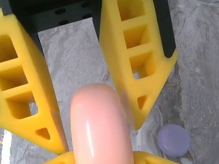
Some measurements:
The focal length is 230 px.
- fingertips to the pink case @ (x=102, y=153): 22 mm
